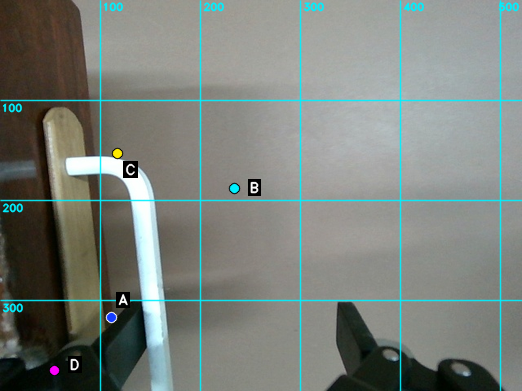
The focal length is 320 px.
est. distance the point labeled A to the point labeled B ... 15.5 cm
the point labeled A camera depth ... 15.6 cm
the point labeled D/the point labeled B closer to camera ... the point labeled D
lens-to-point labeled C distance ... 27.5 cm
